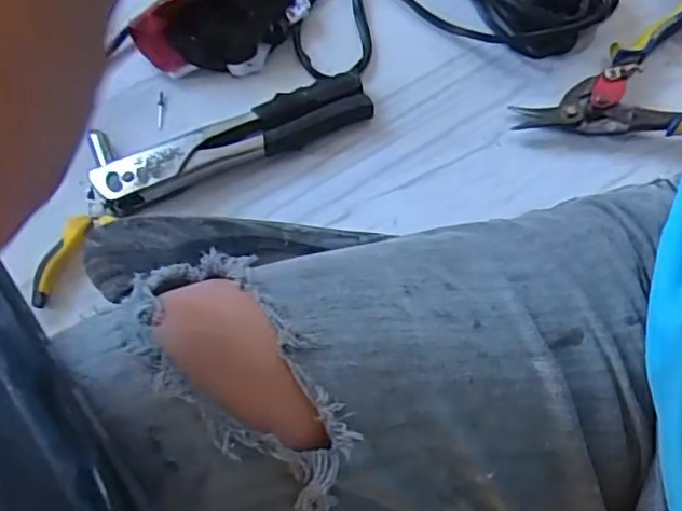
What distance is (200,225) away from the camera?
401 millimetres

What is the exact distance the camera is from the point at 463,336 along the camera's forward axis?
0.844 ft

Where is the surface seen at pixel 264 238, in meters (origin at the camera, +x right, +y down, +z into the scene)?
(-0.050, -0.011, 0.409)

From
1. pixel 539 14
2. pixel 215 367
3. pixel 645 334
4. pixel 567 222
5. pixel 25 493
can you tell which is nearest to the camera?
pixel 25 493

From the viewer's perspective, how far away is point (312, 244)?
16.31 inches

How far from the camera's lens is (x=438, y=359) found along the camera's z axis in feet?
0.81

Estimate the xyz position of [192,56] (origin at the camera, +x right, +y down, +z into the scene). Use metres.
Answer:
(-0.135, -0.182, 0.572)

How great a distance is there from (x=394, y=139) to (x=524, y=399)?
0.35 meters

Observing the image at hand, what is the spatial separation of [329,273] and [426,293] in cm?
4.2

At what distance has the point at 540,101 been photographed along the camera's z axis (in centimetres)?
58.3

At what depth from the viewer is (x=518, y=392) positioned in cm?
26.2

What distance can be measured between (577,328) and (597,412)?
0.124 feet

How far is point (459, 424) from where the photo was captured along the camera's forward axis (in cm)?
24.4

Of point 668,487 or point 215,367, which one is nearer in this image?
point 215,367

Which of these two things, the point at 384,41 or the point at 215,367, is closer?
the point at 215,367

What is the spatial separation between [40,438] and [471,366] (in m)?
0.16

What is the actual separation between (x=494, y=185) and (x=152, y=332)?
40.2 cm

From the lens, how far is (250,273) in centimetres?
24.5

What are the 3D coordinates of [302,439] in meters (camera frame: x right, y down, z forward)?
(-0.013, 0.061, 0.209)

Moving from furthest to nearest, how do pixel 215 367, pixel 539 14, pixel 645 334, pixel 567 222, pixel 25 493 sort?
pixel 539 14 > pixel 567 222 > pixel 645 334 > pixel 215 367 > pixel 25 493

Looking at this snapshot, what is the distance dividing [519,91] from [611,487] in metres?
0.40

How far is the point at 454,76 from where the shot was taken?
59.1 cm

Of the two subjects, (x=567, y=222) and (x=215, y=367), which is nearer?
(x=215, y=367)
